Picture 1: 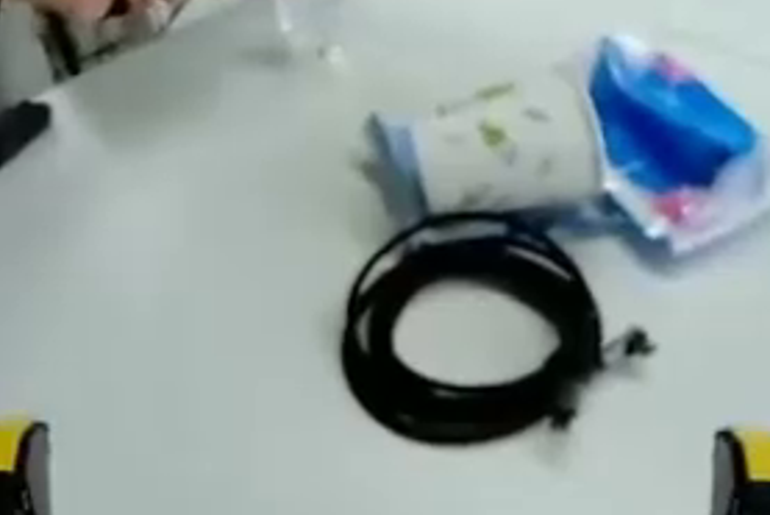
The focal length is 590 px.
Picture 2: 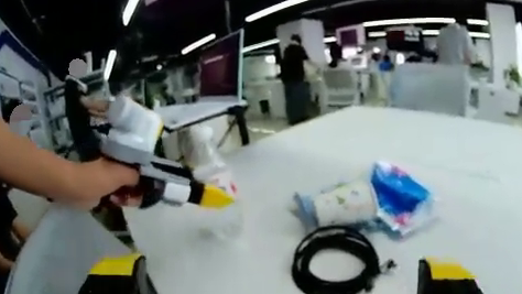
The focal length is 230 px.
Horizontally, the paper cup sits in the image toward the right.
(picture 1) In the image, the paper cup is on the right.
